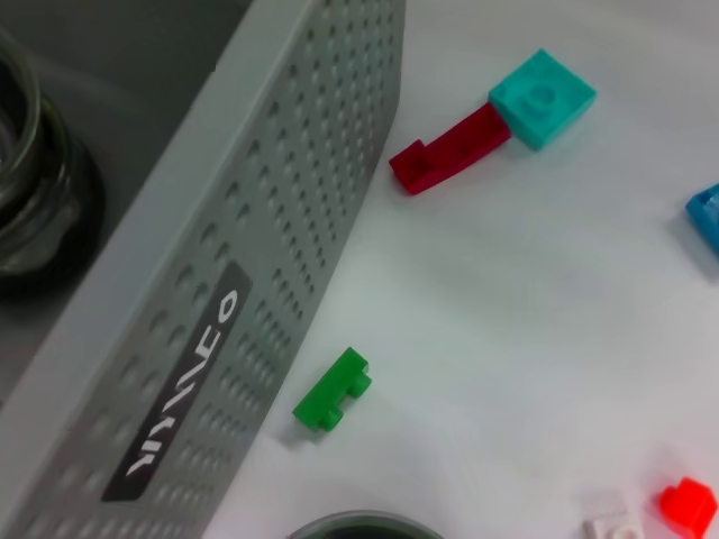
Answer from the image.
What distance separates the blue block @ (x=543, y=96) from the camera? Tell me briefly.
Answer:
It's about 0.285 m away.
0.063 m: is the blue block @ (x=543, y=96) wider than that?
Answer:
No
